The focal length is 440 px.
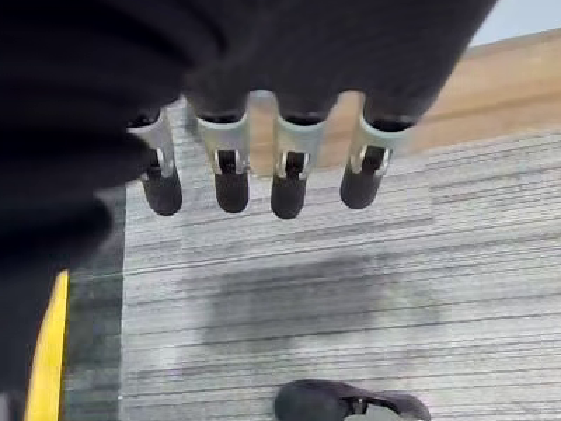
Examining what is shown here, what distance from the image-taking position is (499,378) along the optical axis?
1.682 feet

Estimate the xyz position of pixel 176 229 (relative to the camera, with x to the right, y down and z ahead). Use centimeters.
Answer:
(-15.7, 2.9, 65.2)

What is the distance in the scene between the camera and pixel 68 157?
0.181 feet

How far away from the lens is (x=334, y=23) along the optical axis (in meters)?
0.081

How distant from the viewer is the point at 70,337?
65.1 centimetres

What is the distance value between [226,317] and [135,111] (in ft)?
1.848

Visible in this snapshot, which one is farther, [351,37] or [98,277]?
[98,277]

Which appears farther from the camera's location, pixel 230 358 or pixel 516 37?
pixel 230 358

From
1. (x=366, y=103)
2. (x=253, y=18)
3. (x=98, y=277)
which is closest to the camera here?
(x=253, y=18)

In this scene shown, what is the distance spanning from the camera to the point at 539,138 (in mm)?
579

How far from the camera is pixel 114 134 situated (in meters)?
0.062

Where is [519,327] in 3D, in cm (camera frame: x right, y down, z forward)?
(27.5, 13.7, 52.3)

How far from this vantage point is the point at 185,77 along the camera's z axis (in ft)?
0.251

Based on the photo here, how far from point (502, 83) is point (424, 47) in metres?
0.452

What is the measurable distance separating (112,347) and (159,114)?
608 mm

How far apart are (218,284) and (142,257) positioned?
131mm

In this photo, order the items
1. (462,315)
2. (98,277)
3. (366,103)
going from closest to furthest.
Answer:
(366,103), (462,315), (98,277)

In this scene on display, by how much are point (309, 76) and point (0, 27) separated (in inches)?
2.51

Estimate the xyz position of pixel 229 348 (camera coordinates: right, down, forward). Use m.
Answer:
(-0.070, 0.190, 0.588)

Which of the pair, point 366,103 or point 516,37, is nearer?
point 366,103

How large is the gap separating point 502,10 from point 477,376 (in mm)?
380

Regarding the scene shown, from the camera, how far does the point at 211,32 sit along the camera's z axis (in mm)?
68

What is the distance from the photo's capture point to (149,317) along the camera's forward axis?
62.6 cm
